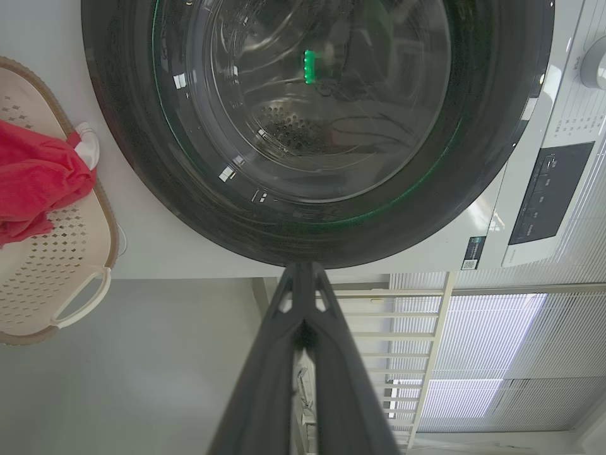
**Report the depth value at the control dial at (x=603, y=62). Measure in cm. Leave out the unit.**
31.4

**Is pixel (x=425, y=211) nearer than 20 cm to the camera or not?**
No.

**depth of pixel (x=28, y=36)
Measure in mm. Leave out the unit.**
339

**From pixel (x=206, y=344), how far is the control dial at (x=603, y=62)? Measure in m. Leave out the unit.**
1.181

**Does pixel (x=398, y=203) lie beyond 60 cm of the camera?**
No.

